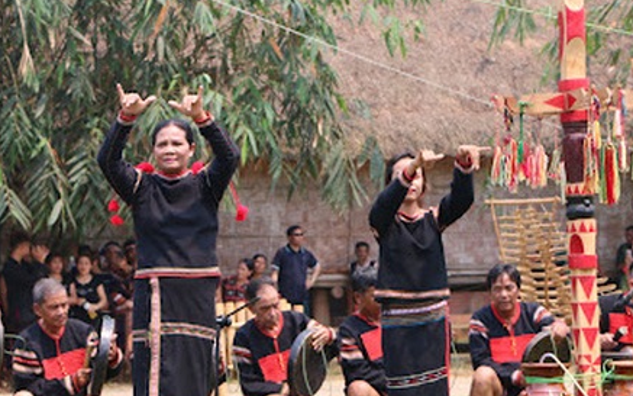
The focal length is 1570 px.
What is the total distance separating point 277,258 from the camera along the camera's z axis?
1941 cm

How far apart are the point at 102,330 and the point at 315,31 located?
7.83 metres

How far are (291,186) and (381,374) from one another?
8.05 m

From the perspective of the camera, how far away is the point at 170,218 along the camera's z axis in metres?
8.36

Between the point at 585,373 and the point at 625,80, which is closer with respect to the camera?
the point at 585,373

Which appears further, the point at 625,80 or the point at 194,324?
the point at 625,80

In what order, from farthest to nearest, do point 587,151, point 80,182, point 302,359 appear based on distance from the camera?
point 80,182 > point 302,359 > point 587,151

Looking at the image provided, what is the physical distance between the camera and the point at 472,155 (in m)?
8.26

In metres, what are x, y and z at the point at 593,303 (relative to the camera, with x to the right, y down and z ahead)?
(1.38, 0.53, 7.79)

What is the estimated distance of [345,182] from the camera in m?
18.2

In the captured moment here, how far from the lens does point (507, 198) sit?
2154cm

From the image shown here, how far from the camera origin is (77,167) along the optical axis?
633 inches

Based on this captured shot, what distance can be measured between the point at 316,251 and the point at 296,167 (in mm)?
2802

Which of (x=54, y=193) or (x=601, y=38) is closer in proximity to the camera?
(x=54, y=193)

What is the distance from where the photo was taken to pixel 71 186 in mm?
16362

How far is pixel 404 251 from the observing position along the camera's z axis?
8.88 m

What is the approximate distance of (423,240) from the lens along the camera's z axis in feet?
29.2

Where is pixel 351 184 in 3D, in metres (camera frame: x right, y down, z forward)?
(0.41, -0.15, 18.29)

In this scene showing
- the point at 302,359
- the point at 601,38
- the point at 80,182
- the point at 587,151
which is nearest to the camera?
the point at 587,151

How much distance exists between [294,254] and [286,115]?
2.20 m

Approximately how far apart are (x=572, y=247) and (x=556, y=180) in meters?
0.37

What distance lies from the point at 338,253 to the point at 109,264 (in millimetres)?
4390

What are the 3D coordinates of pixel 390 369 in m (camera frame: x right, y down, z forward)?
(0.42, 0.98, 8.94)
